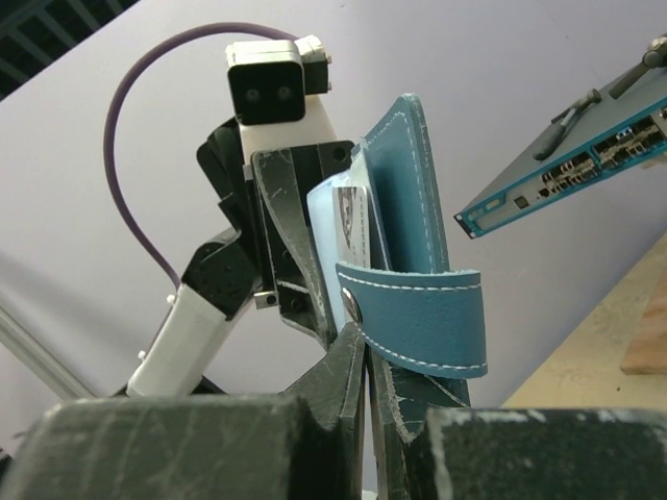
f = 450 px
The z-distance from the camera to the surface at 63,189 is 0.75m.
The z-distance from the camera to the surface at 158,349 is 0.44m.
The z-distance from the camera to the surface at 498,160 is 0.80m.
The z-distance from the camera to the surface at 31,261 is 0.75m.
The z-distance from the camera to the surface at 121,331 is 0.76m.
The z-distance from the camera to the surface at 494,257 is 0.80m.
